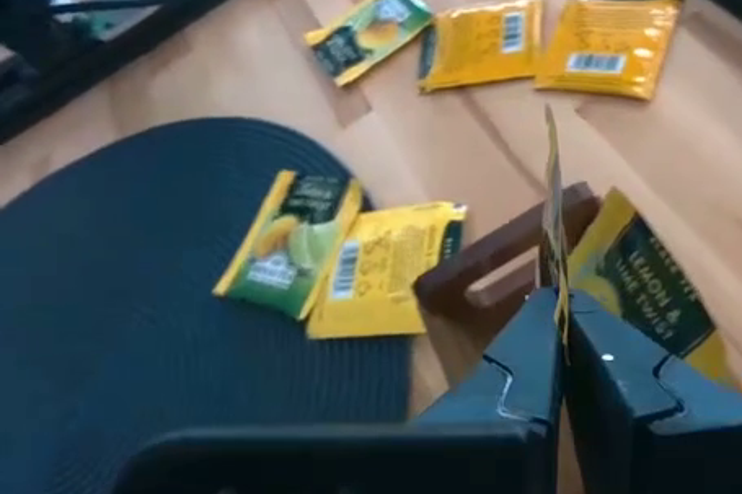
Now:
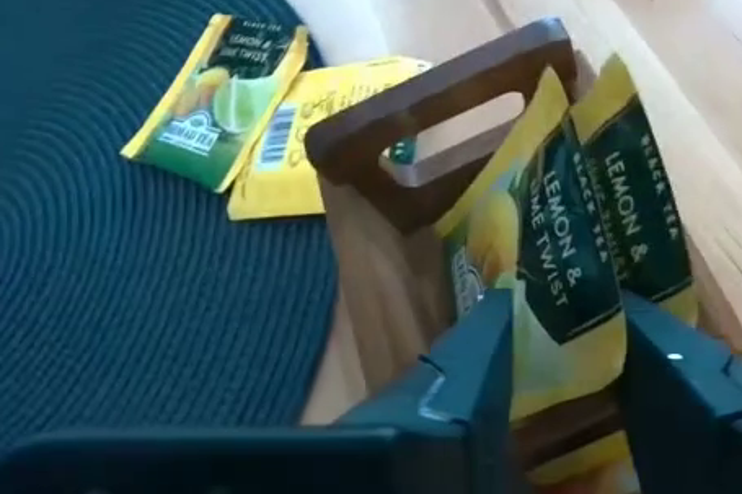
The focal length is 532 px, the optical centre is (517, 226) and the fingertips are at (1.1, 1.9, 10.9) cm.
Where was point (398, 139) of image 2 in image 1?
[478, 278]
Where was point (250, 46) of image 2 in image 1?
[313, 197]
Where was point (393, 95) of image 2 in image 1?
[476, 249]
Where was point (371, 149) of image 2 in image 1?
[460, 288]
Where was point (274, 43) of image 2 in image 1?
[333, 193]
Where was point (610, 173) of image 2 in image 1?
[636, 267]
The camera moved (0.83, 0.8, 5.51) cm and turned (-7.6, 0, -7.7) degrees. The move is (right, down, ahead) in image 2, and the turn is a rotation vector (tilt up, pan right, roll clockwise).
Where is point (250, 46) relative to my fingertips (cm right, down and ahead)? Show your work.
Match in image 1: (313, 197)
Lens distortion: small
Without the rotation = (313, 197) rotated by (7.6, 0, 7.7) degrees = (320, 98)
Shift in x = 320 - 250 = 70 px
Pixels from centre = 320 - 517 = -197 px
Depth = (focal length * move right - pixels from centre * move ahead) / shift = (532 * 0.83 - (-197) * 5.51) / 70 = (441.56 - (-1085.47)) / 70 = 1527.03 / 70 = 21.8 cm
Right of the camera = (x - centre x) * depth / focal length = (250 - 517) * 21.8 / 532 = -10.9 cm
Down from the camera = (y - centre y) * depth / focal length = (46 - 226) * 21.8 / 532 = -7.4 cm
From the fingertips = (right, down, depth) - fingertips = (-10.9, -7.4, 21.8) - (1.1, 1.9, 10.9) = (-12.0, -9.3, 10.9) cm
If I closed now, would that point be between the fingertips? no
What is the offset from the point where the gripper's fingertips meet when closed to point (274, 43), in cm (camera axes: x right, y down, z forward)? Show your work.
Match in image 1: (333, 193)
Lens distortion: small
Without the rotation = (333, 193) rotated by (7.6, 0, 7.7) degrees = (340, 96)
Shift in x = 340 - 274 = 66 px
Pixels from centre = 340 - 517 = -177 px
Depth = (focal length * move right - pixels from centre * move ahead) / shift = (532 * 0.83 - (-177) * 5.51) / 66 = (441.56 - (-975.27)) / 66 = 1416.83 / 66 = 21.5 cm
Right of the camera = (x - centre x) * depth / focal length = (274 - 517) * 21.5 / 532 = -9.8 cm
Down from the camera = (y - centre y) * depth / focal length = (43 - 226) * 21.5 / 532 = -7.4 cm
From the fingertips = (right, down, depth) - fingertips = (-9.8, -7.4, 21.5) - (1.1, 1.9, 10.9) = (-10.9, -9.3, 10.6) cm
If I closed now, would that point be between the fingertips? no
